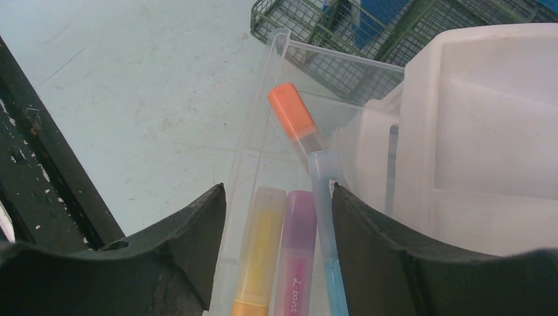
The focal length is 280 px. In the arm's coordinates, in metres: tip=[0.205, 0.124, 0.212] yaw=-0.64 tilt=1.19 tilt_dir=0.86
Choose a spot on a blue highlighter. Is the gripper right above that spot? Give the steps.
Blue highlighter: pixel (324, 160)
Spot straight below the gripper: (266, 203)
Offset right in the image ≈ 0.037 m
Offset up in the image ≈ 0.026 m
Image right, in the arm's axes = (cos(yaw), sin(yaw)) = (cos(-0.64), sin(-0.64)) = (0.802, -0.597)
Image up, in the arm's axes = (-sin(yaw), cos(yaw)) = (0.597, 0.802)
Move = offset right × image right + offset up × image up = 0.037 × (0.802, -0.597) + 0.026 × (0.597, 0.802) = (0.045, -0.001) m
Target = tip + move = (0.205, 0.124) + (0.045, -0.001) = (0.250, 0.123) m
Length of the move = √(0.045² + (-0.001)²) = 0.045 m
Lined up (within 0.02 m)? 0.045 ≥ 0.02, so no
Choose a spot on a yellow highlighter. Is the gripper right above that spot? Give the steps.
Yellow highlighter: pixel (262, 237)
Spot straight below the gripper: (266, 203)
Offset right in the image ≈ -0.003 m
Offset up in the image ≈ -0.023 m
Image right, in the arm's axes = (cos(yaw), sin(yaw)) = (cos(-0.64), sin(-0.64)) = (0.802, -0.597)
Image up, in the arm's axes = (-sin(yaw), cos(yaw)) = (0.597, 0.802)
Move = offset right × image right + offset up × image up = -0.003 × (0.802, -0.597) + (-0.023) × (0.597, 0.802) = (-0.016, -0.017) m
Target = tip + move = (0.205, 0.124) + (-0.016, -0.017) = (0.189, 0.107) m
Length of the move = √((-0.016)² + (-0.017)²) = 0.023 m
Lined up (within 0.02 m)? 0.023 ≥ 0.02, so no
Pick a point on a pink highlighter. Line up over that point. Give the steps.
Pink highlighter: pixel (299, 224)
Spot straight below the gripper: (266, 203)
Offset right in the image ≈ 0.022 m
Offset up in the image ≈ -0.015 m
Image right, in the arm's axes = (cos(yaw), sin(yaw)) = (cos(-0.64), sin(-0.64)) = (0.802, -0.597)
Image up, in the arm's axes = (-sin(yaw), cos(yaw)) = (0.597, 0.802)
Move = offset right × image right + offset up × image up = 0.022 × (0.802, -0.597) + (-0.015) × (0.597, 0.802) = (0.009, -0.025) m
Target = tip + move = (0.205, 0.124) + (0.009, -0.025) = (0.214, 0.099) m
Length of the move = √(0.009² + (-0.025)²) = 0.027 m
Lined up to begin with (within 0.02 m)? 0.027 ≥ 0.02, so no
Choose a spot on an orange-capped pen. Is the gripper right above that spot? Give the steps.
Orange-capped pen: pixel (283, 97)
Spot straight below the gripper: (266, 203)
Offset right in the image ≈ 0.012 m
Offset up in the image ≈ 0.081 m
Image right, in the arm's axes = (cos(yaw), sin(yaw)) = (cos(-0.64), sin(-0.64)) = (0.802, -0.597)
Image up, in the arm's axes = (-sin(yaw), cos(yaw)) = (0.597, 0.802)
Move = offset right × image right + offset up × image up = 0.012 × (0.802, -0.597) + 0.081 × (0.597, 0.802) = (0.058, 0.058) m
Target = tip + move = (0.205, 0.124) + (0.058, 0.058) = (0.263, 0.182) m
Length of the move = √(0.058² + 0.058²) = 0.082 m
Lined up (within 0.02 m)? 0.082 ≥ 0.02, so no
